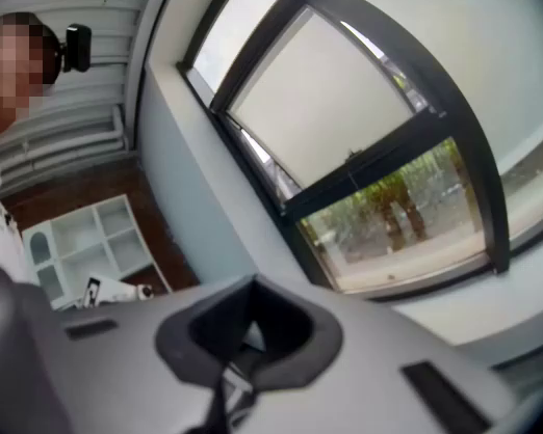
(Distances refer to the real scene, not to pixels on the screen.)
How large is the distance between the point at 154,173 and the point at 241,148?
102.1 cm

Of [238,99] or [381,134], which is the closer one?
[381,134]

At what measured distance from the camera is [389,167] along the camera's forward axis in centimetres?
49.2

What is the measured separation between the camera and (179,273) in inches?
55.31

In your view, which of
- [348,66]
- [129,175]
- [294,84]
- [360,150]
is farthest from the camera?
[129,175]

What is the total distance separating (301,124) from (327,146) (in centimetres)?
20.3

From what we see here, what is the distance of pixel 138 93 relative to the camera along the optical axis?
0.913 metres

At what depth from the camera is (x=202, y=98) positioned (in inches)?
32.13

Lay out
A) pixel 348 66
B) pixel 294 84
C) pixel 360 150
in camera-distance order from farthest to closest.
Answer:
pixel 360 150 > pixel 294 84 > pixel 348 66

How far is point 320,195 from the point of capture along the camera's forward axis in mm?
691

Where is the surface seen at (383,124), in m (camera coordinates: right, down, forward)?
(0.597, -0.462, 0.652)

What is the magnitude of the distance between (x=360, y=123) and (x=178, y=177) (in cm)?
111.8

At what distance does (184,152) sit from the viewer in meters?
0.719

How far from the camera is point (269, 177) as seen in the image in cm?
96.6

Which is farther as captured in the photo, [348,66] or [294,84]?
[294,84]

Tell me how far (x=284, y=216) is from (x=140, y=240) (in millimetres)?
1138

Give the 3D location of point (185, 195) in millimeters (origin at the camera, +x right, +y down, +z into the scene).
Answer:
(-546, -129, 903)

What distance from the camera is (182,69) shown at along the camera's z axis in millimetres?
811

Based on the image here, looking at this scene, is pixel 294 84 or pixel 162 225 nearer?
pixel 294 84

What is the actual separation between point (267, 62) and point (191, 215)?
3.395ft

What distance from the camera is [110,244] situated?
941mm

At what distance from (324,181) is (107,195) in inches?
76.53

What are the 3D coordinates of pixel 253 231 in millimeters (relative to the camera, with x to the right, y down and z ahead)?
(-88, 69, 763)
